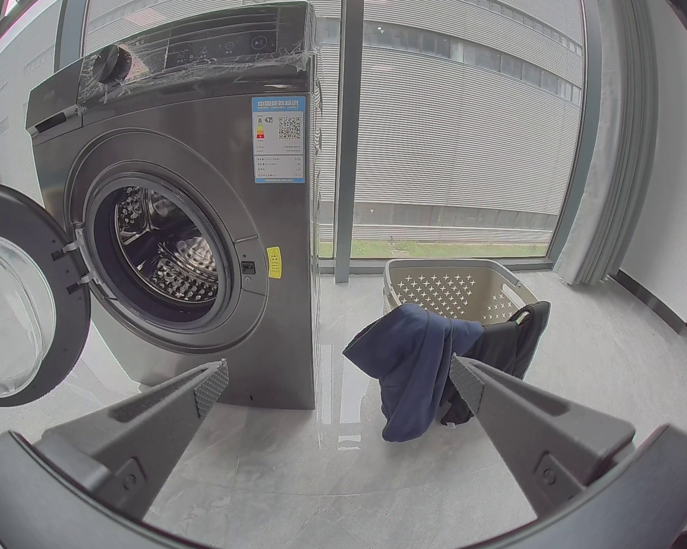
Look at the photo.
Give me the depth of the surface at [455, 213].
47.1 inches, roughly.

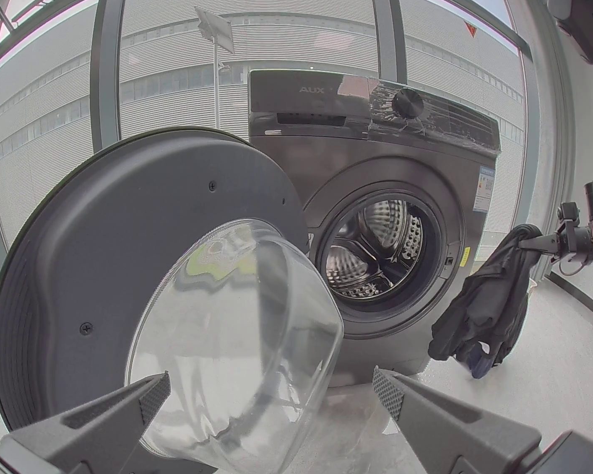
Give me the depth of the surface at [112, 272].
3.6 inches, roughly.

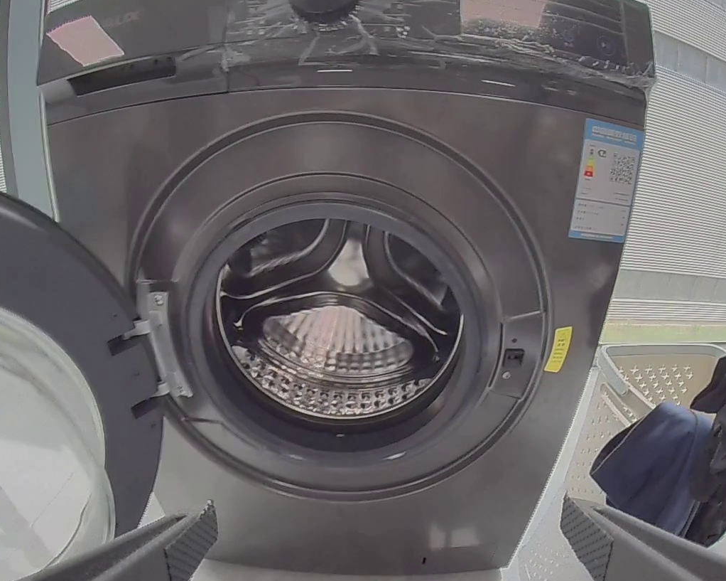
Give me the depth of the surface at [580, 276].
13.1 inches, roughly.

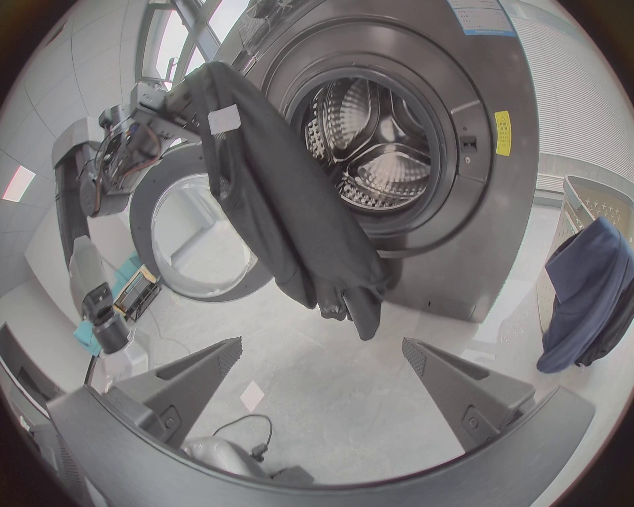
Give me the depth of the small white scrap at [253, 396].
18.9 inches, roughly.

